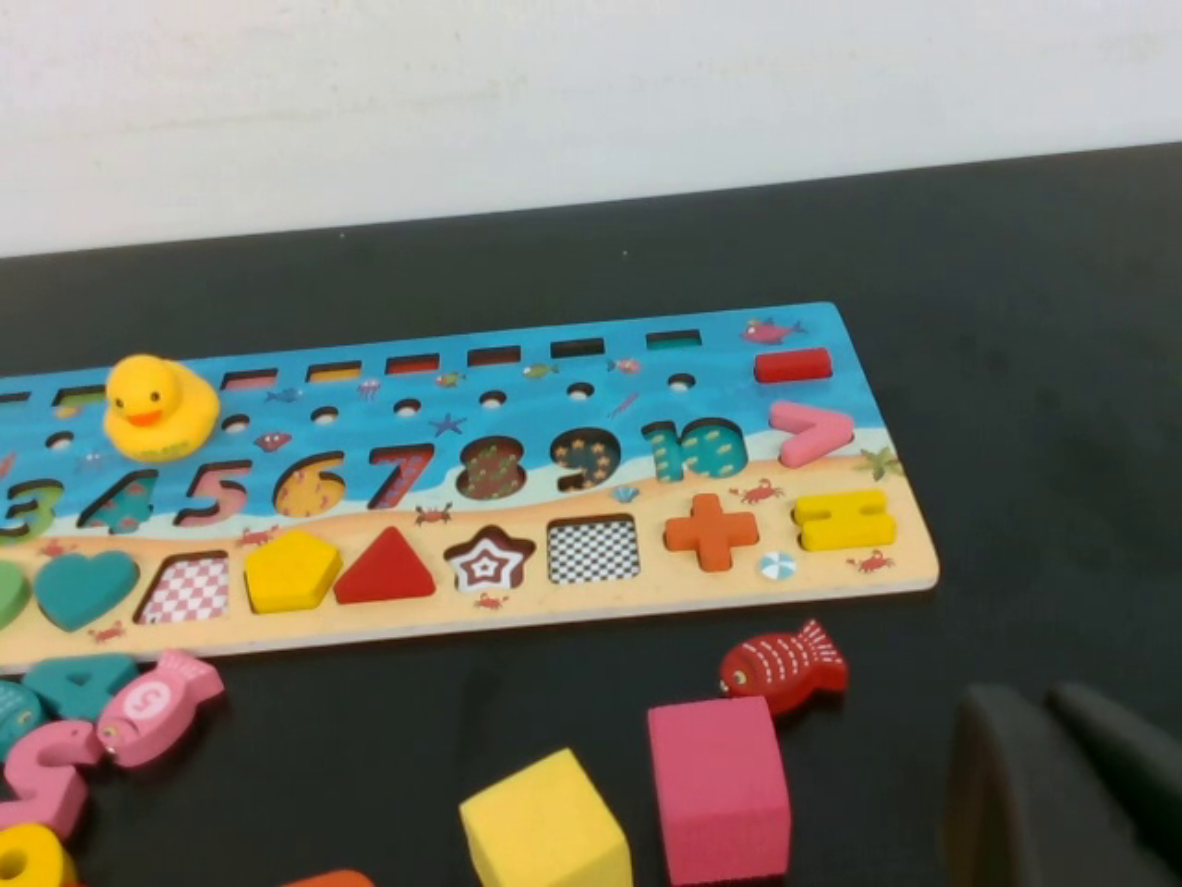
Query: Considering only horizontal position, should the red fish be moved right or left to be centred in the frame?
Result: left
Query: Is the red fish less wide than 4 cm? True or false?
Result: true
